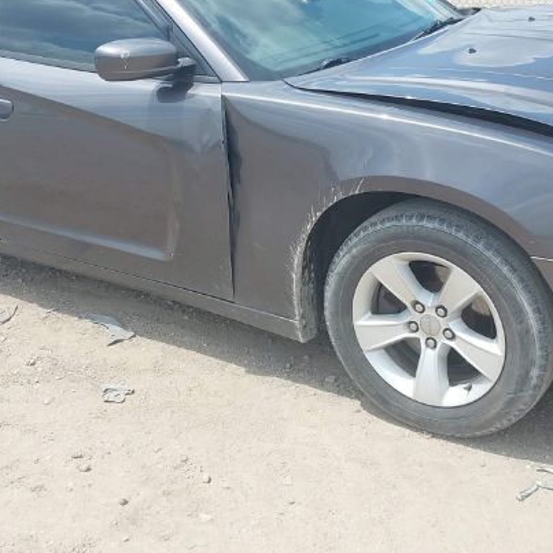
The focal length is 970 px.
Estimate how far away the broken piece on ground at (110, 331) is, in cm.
403.9
